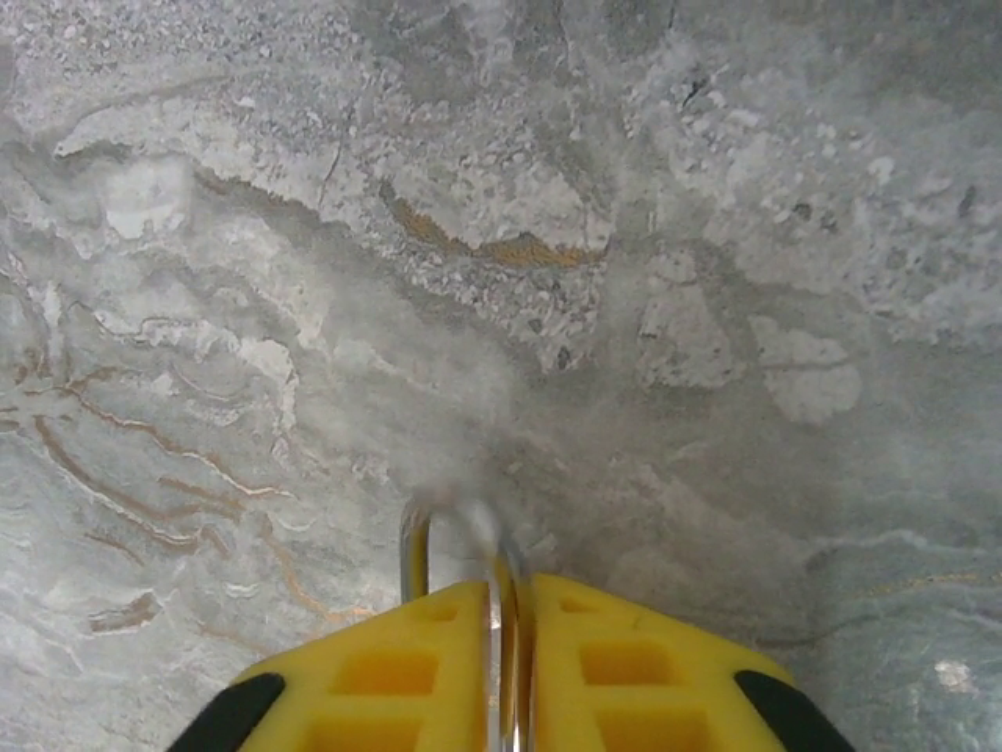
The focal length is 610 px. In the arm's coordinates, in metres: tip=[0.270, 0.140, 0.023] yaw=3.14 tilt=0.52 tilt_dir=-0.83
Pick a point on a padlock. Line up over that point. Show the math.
Padlock: at (415, 542)
Where the gripper would land: (528, 586)
Error right in the image ≈ -0.021 m
Error up in the image ≈ 0.005 m
Image right, in the arm's axes = (cos(yaw), sin(yaw)) = (cos(3.14), sin(3.14)) = (-1.000, 0.002)
Image up, in the arm's axes = (-sin(yaw), cos(yaw)) = (-0.002, -1.000)
Move = error right × image right + error up × image up = -0.021 × (-1.000, 0.002) + 0.005 × (-0.002, -1.000) = (0.021, -0.005) m
Target = tip + move = (0.270, 0.140) + (0.021, -0.005) = (0.291, 0.135) m
Distance to move = √(0.021² + (-0.005)²) = 0.022 m
Lined up before moving (within 0.02 m)? 0.022 ≥ 0.02, so no
